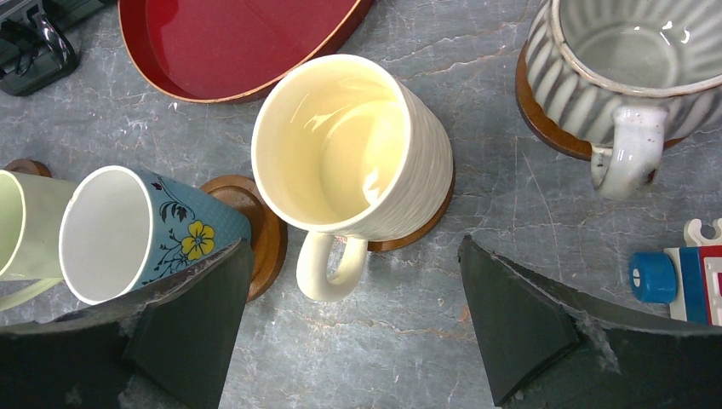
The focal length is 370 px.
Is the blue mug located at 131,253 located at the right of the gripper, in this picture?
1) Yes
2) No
2
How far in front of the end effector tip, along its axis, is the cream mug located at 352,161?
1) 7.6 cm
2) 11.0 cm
2
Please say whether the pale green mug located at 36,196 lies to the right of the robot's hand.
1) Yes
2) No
2
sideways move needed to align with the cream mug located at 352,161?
Left by 0.4 cm.
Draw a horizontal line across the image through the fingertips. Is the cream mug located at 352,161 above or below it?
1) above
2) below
1
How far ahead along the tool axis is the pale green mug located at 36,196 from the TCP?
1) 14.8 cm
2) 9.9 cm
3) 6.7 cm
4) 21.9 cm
2
